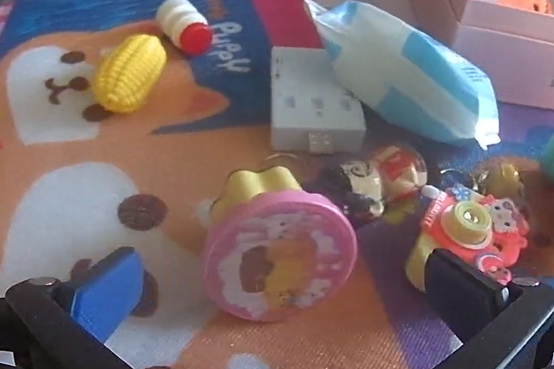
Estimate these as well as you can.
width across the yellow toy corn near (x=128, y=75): 3.2 centimetres
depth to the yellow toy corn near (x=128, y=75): 26.9 centimetres
